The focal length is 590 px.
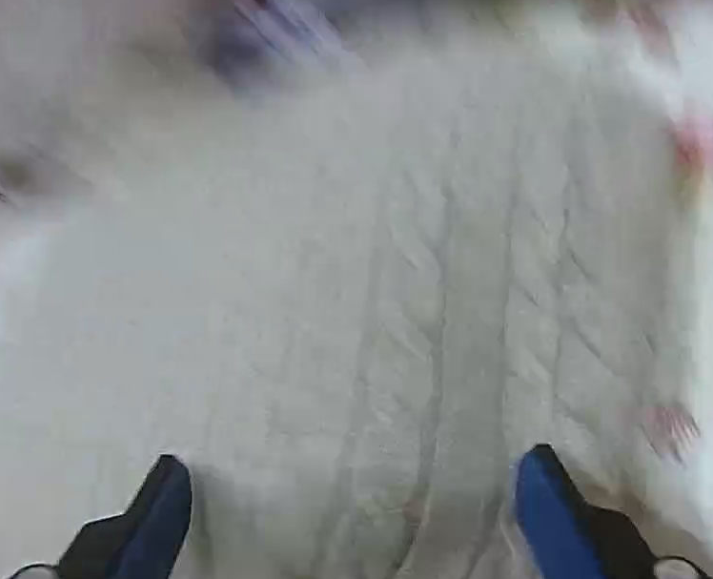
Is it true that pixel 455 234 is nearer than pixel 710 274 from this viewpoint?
No

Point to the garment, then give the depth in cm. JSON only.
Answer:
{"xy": [356, 300], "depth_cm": 18.6}

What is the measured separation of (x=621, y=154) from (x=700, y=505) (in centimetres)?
10.3

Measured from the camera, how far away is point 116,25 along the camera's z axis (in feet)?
0.737

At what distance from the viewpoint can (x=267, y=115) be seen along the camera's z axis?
243 mm

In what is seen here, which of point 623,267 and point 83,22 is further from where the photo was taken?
point 83,22

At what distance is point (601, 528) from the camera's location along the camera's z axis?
89 mm

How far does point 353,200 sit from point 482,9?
85 mm

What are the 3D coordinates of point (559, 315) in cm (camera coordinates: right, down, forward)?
(5.5, 0.7, 15.3)

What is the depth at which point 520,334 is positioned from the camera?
15.6cm

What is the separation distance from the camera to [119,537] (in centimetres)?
9.0

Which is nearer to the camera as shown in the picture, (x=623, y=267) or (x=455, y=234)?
(x=623, y=267)

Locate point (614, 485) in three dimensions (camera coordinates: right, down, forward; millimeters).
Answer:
(62, 46, 126)

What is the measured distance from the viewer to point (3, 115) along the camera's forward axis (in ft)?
0.861

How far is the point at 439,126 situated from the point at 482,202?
38 millimetres

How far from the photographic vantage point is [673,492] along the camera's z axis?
0.388 feet

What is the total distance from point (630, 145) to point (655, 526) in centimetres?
10.9

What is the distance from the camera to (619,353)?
140mm
